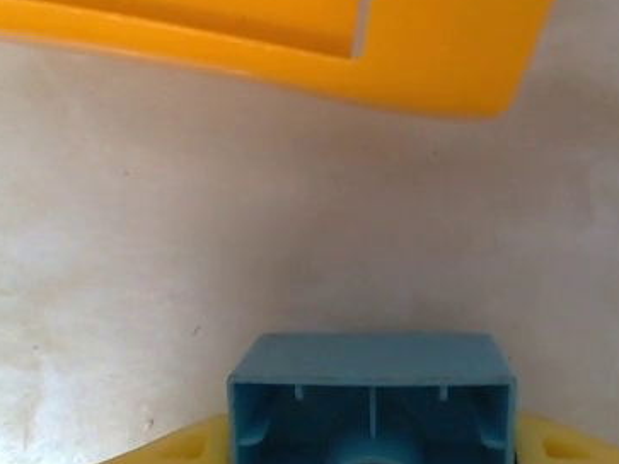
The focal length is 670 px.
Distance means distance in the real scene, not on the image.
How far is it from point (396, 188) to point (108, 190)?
1.65 inches

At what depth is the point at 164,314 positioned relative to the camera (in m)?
0.102

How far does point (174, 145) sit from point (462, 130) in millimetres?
41

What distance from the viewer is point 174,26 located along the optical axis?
0.063 m

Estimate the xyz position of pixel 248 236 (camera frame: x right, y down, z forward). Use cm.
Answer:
(-0.9, 0.1, 9.9)

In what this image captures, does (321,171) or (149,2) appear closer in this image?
(149,2)

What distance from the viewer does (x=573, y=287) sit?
0.093 m

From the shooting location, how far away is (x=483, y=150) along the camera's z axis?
93mm

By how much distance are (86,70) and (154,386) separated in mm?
47

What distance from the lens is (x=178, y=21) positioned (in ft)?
0.207

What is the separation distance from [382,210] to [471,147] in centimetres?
1.5

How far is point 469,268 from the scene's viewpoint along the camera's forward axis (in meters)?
0.095

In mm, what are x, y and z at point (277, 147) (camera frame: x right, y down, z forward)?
(-4, -12, 97)

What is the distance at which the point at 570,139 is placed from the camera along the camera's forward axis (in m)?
0.091

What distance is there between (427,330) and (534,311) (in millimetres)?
16

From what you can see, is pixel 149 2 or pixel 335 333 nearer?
pixel 149 2

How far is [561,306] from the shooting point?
0.094 m

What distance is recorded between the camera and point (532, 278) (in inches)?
3.70

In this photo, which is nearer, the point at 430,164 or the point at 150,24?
the point at 150,24

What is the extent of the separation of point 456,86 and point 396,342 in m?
0.042

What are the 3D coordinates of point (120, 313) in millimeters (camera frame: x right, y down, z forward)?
(-28, 12, 102)
